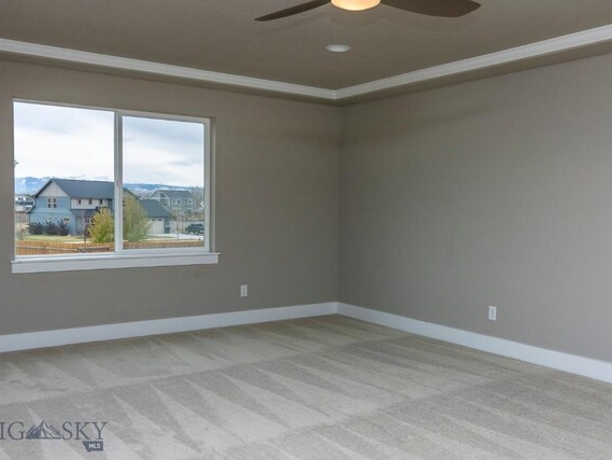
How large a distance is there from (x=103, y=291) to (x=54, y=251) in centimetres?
54

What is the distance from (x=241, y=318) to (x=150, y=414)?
2537 mm

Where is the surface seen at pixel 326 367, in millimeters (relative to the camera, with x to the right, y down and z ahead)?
(156, 1047, 4412)

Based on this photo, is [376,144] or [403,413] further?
[376,144]

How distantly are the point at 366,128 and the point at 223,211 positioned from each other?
1.76 meters

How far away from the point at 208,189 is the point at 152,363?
6.48ft

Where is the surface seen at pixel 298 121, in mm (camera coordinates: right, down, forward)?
(-80, -1168, 6242)

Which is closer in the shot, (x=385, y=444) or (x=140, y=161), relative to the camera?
(x=385, y=444)

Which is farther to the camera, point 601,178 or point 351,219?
point 351,219

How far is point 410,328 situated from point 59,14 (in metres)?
3.96

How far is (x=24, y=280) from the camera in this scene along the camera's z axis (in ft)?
15.8

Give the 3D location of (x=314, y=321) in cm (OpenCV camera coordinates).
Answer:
(9, 96, 611)

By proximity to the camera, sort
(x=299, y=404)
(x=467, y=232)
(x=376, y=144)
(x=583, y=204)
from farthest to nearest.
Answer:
(x=376, y=144), (x=467, y=232), (x=583, y=204), (x=299, y=404)

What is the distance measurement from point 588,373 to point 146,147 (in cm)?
422

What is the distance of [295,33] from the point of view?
4081 millimetres

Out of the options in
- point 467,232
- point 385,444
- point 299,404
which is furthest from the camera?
point 467,232

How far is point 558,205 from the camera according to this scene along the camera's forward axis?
4394 mm

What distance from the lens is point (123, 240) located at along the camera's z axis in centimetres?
541

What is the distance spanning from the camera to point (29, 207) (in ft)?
16.2

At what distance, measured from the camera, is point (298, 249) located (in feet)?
20.7

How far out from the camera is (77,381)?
157 inches

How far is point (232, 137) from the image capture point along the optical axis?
582cm

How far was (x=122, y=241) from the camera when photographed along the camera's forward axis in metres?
5.38
